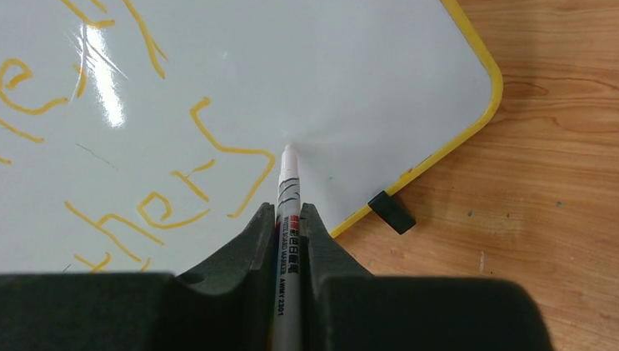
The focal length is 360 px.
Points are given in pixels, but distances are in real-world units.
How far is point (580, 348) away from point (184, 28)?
0.25 metres

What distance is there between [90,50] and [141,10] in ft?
0.11

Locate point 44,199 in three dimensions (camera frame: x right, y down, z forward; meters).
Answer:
(-0.158, 0.014, 0.210)

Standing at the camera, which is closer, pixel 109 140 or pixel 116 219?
pixel 109 140

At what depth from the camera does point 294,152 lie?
18.8cm

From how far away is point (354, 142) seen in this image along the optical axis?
0.20 m

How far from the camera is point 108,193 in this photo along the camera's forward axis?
209mm

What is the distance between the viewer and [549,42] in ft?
0.71

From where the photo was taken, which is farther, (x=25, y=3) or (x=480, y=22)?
(x=480, y=22)

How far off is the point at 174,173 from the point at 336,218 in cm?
10.1

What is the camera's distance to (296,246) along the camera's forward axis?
0.370ft

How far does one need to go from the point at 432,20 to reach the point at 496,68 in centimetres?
4.5

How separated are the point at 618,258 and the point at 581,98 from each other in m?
0.09

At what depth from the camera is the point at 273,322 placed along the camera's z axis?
92 millimetres

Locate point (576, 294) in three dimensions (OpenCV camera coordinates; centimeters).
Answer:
(13.7, 6.1, 18.6)

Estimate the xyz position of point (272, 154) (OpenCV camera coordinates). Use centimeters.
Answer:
(-2.1, -1.2, 20.3)

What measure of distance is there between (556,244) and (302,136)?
15.0 centimetres

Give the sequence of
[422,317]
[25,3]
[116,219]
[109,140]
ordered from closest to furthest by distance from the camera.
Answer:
1. [422,317]
2. [25,3]
3. [109,140]
4. [116,219]

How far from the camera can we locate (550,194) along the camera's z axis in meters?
0.20

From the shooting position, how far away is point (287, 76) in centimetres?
18.1

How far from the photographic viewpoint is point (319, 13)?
0.17 m

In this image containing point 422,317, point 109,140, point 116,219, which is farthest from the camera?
point 116,219

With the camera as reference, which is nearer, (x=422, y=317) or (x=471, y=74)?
(x=422, y=317)
